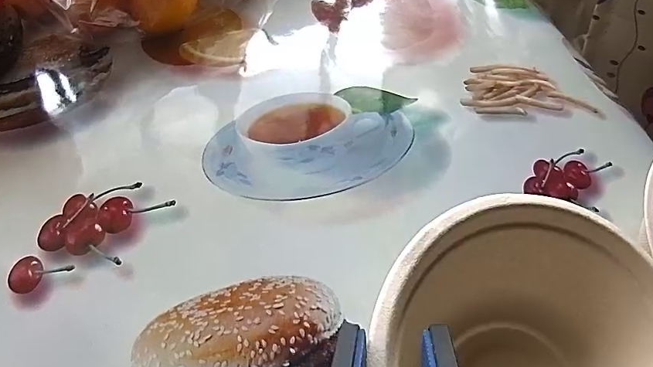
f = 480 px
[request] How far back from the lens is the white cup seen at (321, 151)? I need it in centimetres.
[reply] Somewhere near 23.4 centimetres.
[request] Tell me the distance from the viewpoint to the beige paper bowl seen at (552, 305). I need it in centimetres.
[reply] Estimated at 17.7 centimetres.
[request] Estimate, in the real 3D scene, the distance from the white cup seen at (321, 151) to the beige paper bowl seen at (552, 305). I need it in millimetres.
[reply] It's about 132 millimetres.
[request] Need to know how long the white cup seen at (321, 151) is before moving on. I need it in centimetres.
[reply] About 7.3 centimetres, I think.
